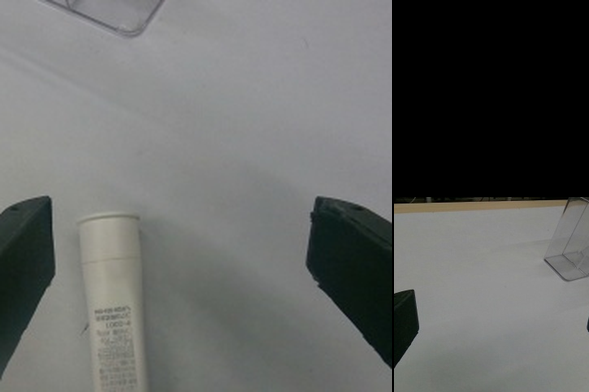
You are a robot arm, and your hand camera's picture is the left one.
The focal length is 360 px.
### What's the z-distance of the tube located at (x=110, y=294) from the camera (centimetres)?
Looking through the camera, the tube located at (x=110, y=294) is about 13.1 centimetres away.

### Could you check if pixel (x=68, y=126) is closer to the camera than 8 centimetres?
No.

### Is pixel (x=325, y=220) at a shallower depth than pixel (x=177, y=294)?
Yes.

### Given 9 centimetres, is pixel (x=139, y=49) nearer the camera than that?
No.

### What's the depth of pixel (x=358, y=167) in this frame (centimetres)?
From the lens, pixel (x=358, y=167) is about 17.2 centimetres away.

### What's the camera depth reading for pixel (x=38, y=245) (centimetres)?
The camera is separated from pixel (x=38, y=245) by 8.3 centimetres.

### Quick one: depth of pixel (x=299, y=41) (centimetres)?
As far as I can tell, pixel (x=299, y=41) is 18.9 centimetres from the camera.

